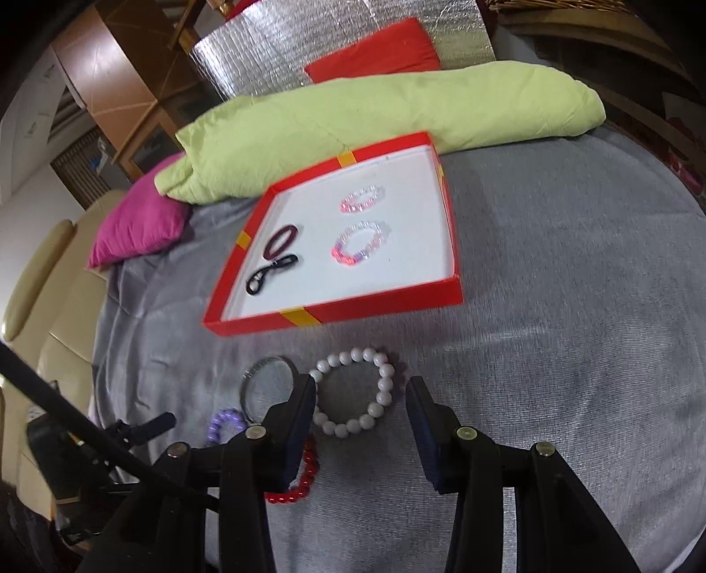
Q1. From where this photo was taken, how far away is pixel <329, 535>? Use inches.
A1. about 5 in

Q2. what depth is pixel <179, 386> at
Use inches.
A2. about 11 in

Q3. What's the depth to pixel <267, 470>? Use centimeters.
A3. about 7 cm

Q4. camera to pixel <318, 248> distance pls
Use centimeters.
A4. about 29 cm

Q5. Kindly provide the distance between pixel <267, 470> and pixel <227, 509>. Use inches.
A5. about 1 in

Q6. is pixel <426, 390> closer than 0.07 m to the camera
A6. no

